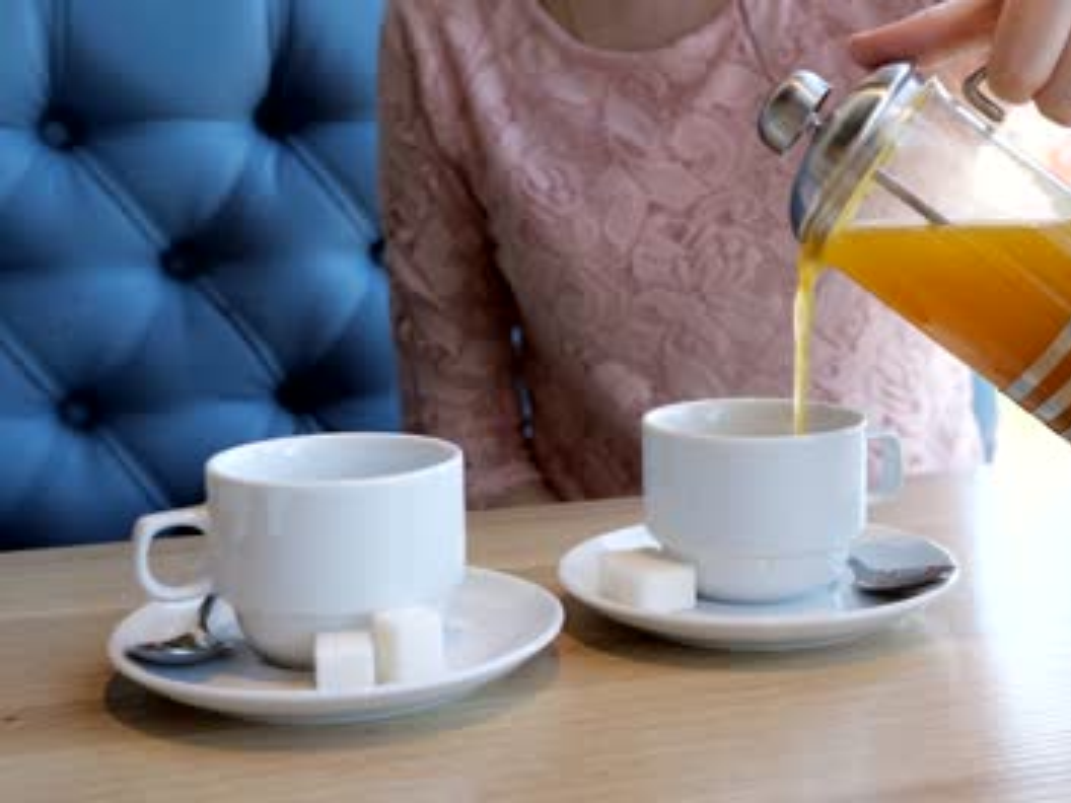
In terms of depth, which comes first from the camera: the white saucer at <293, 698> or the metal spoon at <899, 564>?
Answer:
the white saucer
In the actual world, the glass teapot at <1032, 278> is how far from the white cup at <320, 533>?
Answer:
approx. 25.2 centimeters
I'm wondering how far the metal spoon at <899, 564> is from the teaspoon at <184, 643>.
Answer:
approx. 25.7 centimeters
